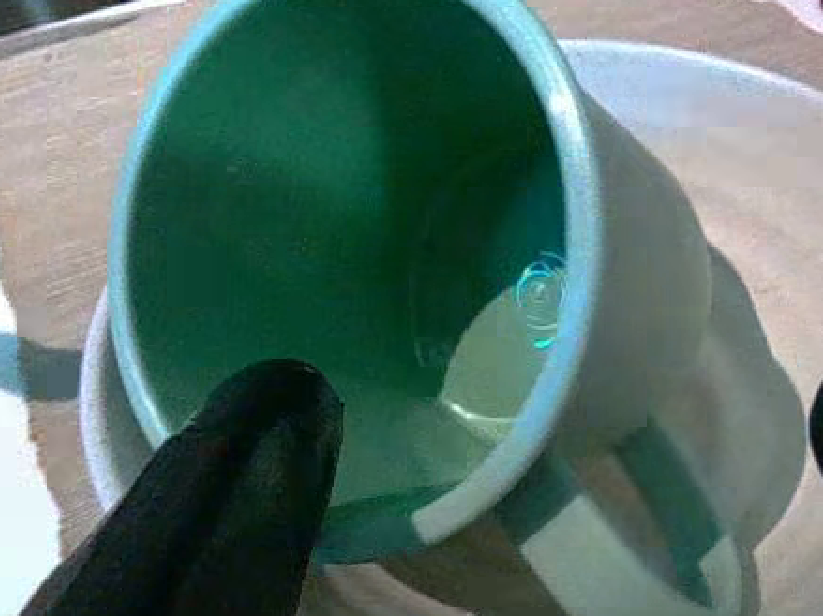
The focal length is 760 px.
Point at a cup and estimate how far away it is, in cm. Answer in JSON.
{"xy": [379, 188], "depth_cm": 15.7}
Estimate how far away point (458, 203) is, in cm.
16.3
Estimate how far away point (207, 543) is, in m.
0.07
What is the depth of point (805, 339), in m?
0.18
